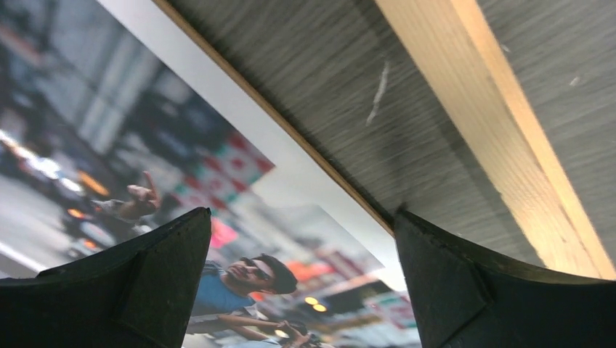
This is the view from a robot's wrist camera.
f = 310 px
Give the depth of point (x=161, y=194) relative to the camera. 17.8 centimetres
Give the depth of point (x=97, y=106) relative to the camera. 15.0 centimetres
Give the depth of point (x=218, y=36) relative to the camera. 11.7 centimetres
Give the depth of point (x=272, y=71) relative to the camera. 12.0 centimetres
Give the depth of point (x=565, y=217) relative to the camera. 12.4 centimetres
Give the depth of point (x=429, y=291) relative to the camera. 10.7 centimetres
